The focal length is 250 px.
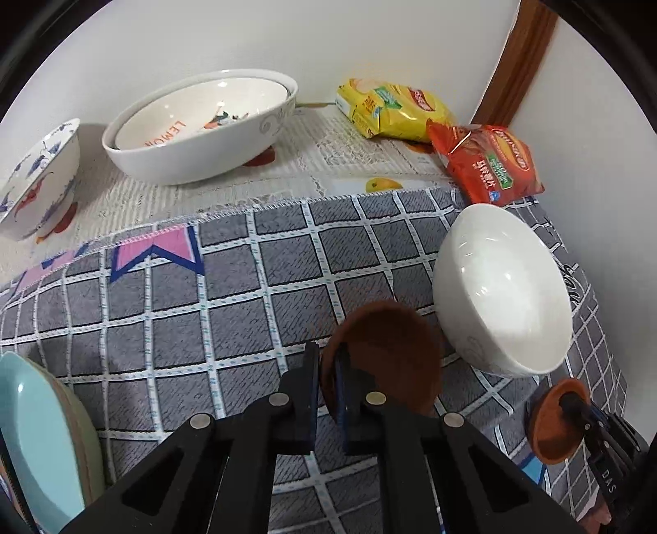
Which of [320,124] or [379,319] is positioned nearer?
[379,319]

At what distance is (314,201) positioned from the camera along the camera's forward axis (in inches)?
7.44

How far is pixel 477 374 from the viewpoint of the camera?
0.149 meters

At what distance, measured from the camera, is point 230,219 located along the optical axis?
17.0 cm

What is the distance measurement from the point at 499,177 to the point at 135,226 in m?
0.336

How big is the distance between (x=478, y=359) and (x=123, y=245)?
0.818 feet

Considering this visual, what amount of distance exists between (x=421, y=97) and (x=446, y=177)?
0.449 feet

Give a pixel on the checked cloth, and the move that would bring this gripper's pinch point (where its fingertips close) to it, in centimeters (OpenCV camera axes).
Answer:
(230, 304), offset (-5.9, -2.3, 2.1)

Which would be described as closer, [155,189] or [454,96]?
[155,189]

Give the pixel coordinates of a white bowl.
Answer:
(501, 288)

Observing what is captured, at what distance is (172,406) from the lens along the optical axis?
0.383 ft

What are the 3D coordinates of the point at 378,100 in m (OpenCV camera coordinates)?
(0.061, -0.208, 0.223)

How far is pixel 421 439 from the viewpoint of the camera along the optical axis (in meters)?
0.063

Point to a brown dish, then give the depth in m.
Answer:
(386, 353), 0.128 m

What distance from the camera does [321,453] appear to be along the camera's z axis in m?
0.117

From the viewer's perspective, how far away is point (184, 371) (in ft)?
0.421

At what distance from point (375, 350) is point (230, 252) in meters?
0.113

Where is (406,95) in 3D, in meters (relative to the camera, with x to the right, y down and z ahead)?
(0.109, -0.251, 0.251)

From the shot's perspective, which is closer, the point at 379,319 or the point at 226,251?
the point at 379,319

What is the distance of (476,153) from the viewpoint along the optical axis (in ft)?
0.637
